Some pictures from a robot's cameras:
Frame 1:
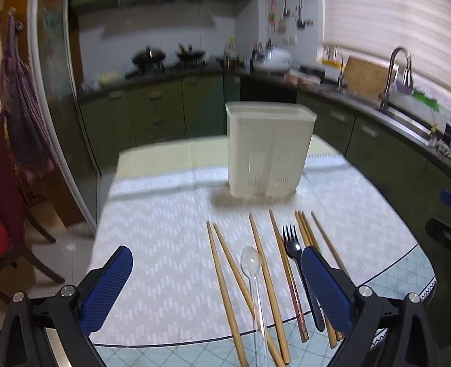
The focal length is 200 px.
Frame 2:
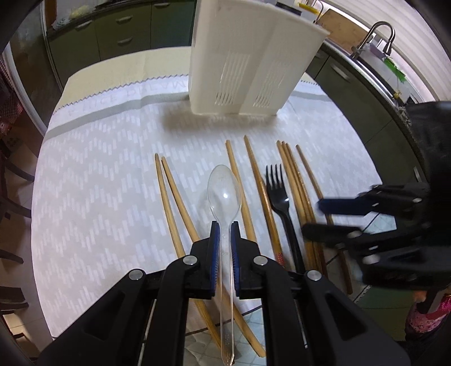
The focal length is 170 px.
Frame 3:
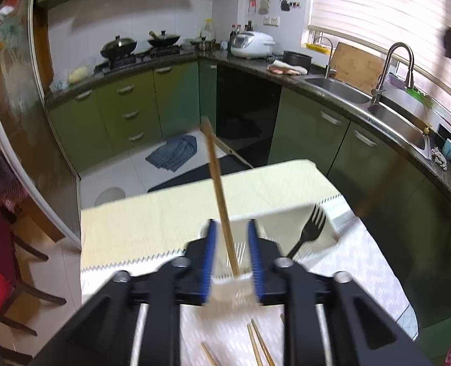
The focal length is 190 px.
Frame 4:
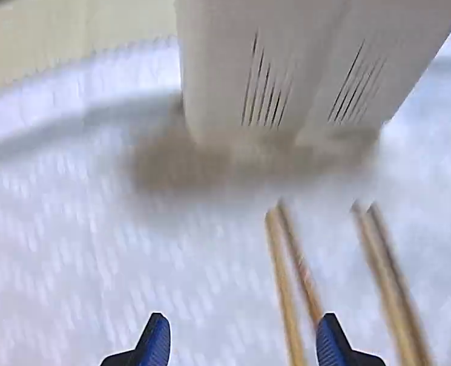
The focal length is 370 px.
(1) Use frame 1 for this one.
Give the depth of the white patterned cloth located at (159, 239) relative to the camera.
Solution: 30.3 cm.
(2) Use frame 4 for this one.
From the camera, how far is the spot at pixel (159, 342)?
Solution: 10.6 cm.
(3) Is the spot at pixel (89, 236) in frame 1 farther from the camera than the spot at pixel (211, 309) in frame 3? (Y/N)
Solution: Y.
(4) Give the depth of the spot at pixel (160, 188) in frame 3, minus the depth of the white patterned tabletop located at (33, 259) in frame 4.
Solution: 118.6 cm.
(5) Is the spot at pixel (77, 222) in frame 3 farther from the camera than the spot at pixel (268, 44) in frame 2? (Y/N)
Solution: Y.
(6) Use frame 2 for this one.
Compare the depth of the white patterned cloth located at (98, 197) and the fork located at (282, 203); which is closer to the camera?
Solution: The white patterned cloth.
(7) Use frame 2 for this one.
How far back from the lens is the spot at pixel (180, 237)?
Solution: 15.2 cm.
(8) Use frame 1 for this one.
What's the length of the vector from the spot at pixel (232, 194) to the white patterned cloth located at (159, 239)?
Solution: 15.9 cm.
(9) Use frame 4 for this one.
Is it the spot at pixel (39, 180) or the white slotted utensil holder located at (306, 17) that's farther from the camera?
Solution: The spot at pixel (39, 180).
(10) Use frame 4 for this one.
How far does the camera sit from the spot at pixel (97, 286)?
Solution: 19.2 cm.
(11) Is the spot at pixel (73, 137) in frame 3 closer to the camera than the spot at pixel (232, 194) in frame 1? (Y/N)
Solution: N.
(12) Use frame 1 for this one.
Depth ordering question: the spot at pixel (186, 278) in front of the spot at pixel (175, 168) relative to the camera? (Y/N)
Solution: Y.
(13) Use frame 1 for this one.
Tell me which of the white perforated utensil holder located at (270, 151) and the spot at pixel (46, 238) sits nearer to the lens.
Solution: The white perforated utensil holder located at (270, 151).
